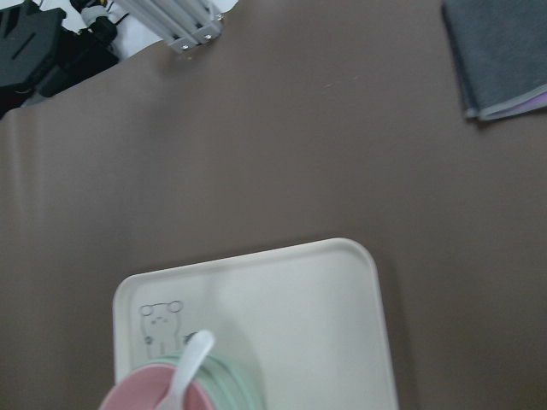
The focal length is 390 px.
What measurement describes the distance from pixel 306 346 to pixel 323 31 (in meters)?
0.312

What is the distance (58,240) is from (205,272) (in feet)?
0.914

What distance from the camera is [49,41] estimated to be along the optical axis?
0.595m

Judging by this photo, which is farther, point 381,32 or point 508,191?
point 381,32

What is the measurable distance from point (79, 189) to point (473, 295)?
0.514 meters

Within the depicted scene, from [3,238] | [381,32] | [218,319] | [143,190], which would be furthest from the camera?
[3,238]

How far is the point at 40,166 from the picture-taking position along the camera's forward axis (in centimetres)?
60.7

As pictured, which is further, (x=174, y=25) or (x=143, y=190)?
(x=143, y=190)

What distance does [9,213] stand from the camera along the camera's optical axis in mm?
612

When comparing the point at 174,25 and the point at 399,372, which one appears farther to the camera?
the point at 174,25

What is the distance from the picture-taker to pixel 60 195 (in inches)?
23.13

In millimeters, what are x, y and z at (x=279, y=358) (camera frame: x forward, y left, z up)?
(376, -5, -148)

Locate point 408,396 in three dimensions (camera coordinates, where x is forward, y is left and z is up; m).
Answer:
(0.318, -0.109, -0.156)

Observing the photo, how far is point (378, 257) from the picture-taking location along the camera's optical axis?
1.134ft

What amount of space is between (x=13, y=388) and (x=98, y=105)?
1.422 ft

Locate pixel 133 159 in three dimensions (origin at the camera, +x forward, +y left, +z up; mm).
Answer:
(515, 183, 58)

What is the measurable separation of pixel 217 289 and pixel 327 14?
1.013 feet

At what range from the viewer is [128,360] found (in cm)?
45.6

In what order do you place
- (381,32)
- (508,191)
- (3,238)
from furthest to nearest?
(3,238) → (381,32) → (508,191)

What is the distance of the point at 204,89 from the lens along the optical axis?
18.55 inches

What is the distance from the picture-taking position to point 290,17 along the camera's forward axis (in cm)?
42.5

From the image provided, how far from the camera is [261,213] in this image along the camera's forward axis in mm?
410

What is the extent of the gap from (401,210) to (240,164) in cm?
17.9
